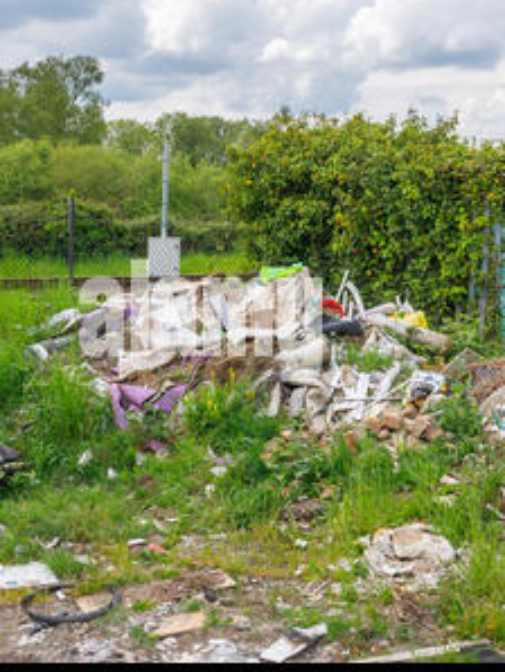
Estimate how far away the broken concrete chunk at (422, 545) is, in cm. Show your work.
Endpoints: (390, 545), (453, 546)
Actual span ≈ 37.8 cm
Span in pixels = sqrt((453 - 390)^2 + (546 - 545)^2) = 63 px
Focal length ≈ 860 px
Depth = focal length * actual span / span in pixels = 860 * 37.8 / 63 = 516.0 cm
